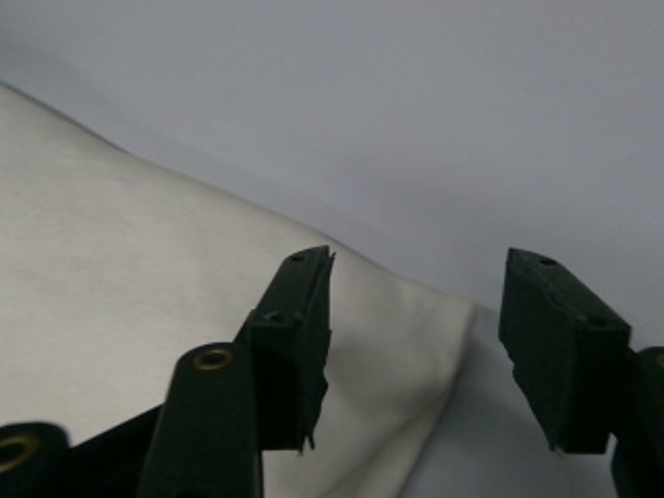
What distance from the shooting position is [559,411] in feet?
0.23

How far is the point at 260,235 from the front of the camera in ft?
0.48

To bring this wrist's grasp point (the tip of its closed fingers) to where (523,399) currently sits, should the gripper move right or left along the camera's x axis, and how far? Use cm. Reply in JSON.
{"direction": "right", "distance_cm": 3.1}

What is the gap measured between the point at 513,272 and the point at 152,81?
0.589 feet

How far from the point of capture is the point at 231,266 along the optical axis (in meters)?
0.14

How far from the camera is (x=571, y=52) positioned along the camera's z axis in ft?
0.57

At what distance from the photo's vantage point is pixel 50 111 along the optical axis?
0.669ft

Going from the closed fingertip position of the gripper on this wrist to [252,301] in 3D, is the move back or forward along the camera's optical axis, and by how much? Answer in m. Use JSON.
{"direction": "forward", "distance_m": 0.023}

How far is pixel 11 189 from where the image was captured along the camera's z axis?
0.17 meters

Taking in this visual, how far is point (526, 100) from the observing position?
0.540ft

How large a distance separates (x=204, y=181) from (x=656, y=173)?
0.16 metres

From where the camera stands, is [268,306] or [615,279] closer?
[268,306]

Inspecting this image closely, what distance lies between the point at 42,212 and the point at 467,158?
0.15m

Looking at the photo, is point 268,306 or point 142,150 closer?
point 268,306

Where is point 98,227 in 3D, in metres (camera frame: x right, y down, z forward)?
(-0.079, -0.007, 0.161)

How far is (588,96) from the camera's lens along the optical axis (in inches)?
6.34

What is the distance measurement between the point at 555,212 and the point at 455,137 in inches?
1.77

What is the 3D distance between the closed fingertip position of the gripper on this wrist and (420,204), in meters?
0.04

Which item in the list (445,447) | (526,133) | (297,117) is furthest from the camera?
(297,117)

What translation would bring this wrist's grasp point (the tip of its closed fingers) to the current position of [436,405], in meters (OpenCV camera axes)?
(0.009, 0.035, 0.007)

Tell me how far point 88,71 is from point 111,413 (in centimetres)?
16.3

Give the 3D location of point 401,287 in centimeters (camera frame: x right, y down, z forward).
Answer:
(2.1, 1.1, 13.2)

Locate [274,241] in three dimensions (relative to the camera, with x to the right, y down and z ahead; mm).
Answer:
(-18, -2, 146)

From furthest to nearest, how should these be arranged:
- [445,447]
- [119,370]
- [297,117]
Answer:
[297,117]
[119,370]
[445,447]

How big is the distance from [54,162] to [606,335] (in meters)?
0.19

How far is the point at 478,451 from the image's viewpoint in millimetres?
110

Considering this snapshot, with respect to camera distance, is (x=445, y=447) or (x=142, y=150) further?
(x=142, y=150)
